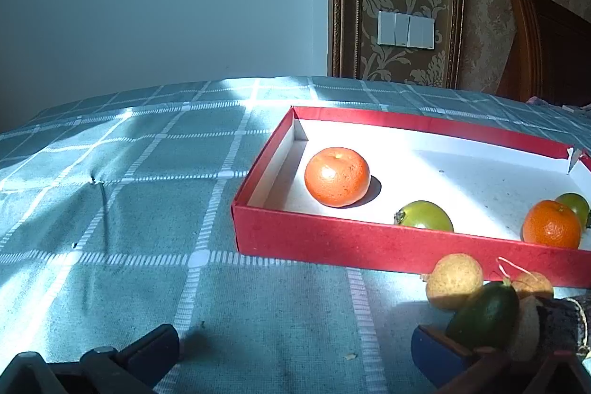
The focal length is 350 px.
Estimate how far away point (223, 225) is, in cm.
22.7
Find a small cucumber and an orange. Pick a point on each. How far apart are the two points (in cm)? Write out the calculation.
Small cucumber: pixel (485, 320), depth ≈ 13.2 cm
Orange: pixel (338, 177), depth ≈ 21.9 cm
Difference across the image ≈ 9.1 cm
Depth difference = 21.9 - 13.2 = 8.7 cm
Distance = √(difference across the image² + depth difference²) = √(9.1² + 8.7²) = 12.6 cm
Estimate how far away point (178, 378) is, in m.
0.139
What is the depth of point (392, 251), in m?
0.180
